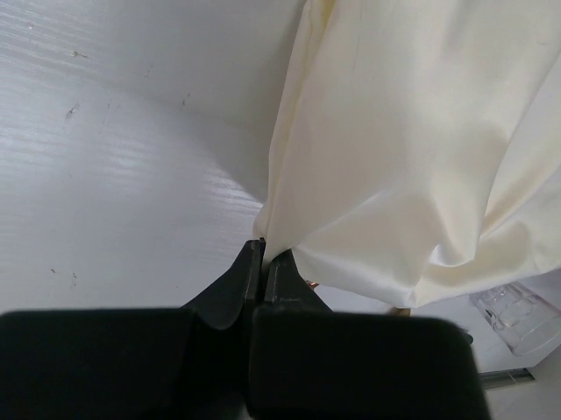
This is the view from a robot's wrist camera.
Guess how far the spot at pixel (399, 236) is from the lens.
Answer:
9.0 in
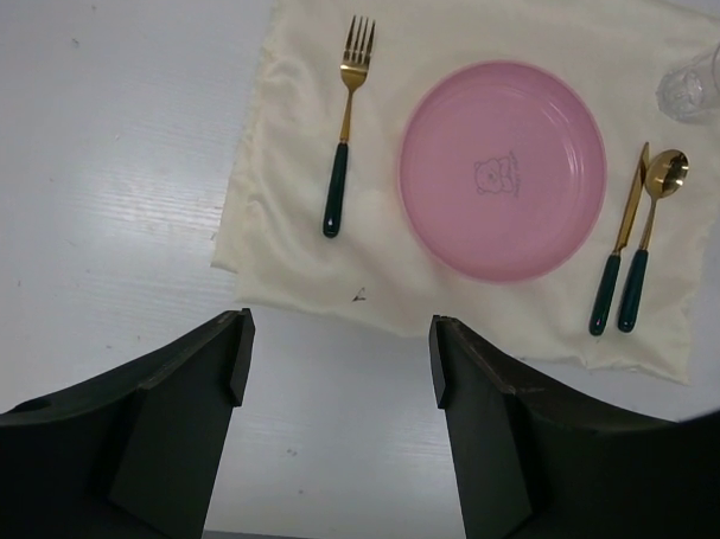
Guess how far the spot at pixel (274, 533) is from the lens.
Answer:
17.2 in
